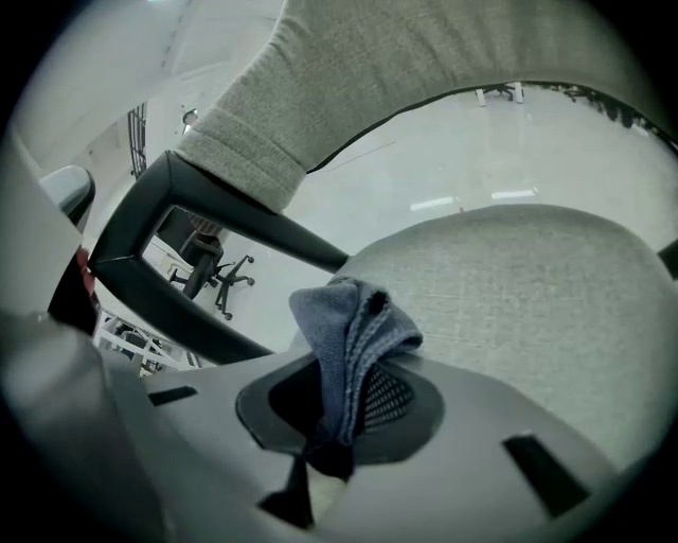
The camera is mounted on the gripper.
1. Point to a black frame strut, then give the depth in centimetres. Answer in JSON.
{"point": [212, 202], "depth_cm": 10.5}
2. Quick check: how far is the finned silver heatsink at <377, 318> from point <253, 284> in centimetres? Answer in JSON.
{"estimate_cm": null}
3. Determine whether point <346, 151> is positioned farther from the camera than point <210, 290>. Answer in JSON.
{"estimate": true}
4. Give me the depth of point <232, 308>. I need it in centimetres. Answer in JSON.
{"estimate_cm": 125.9}
